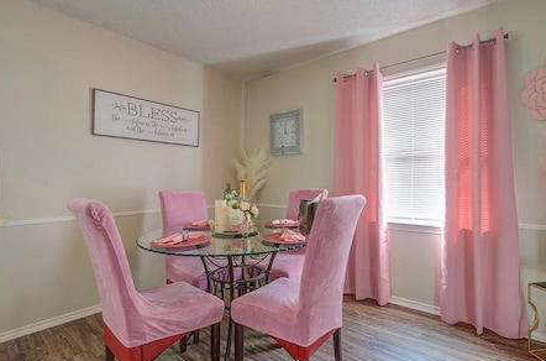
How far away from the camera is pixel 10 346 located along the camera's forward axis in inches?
85.0

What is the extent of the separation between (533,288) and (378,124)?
1749 millimetres

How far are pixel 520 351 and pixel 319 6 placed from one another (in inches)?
114

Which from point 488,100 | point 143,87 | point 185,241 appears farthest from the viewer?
point 143,87

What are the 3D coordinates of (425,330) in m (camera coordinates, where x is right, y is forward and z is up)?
(1.20, 2.08, -1.17)

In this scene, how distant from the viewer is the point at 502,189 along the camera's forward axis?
75.2 inches

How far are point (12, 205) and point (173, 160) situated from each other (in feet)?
4.39

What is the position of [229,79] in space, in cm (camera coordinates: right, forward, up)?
(-53, 383, 129)

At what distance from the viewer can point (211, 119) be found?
3.63m

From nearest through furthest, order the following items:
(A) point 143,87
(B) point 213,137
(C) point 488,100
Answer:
(C) point 488,100 < (A) point 143,87 < (B) point 213,137

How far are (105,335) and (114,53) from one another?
2459mm

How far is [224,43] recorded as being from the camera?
117 inches

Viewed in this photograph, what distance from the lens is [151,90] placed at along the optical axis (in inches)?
123

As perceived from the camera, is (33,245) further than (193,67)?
No

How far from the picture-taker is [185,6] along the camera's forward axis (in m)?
2.40

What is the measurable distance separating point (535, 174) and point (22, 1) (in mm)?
4022

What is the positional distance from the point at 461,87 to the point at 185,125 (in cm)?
273

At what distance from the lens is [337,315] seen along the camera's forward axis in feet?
5.03

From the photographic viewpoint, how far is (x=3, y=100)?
2.34 m

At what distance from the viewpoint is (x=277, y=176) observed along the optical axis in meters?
3.58

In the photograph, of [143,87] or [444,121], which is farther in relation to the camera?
[143,87]

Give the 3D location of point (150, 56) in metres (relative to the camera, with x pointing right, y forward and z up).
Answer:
(-1.22, 3.12, 1.25)

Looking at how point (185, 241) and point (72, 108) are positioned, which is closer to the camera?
point (185, 241)
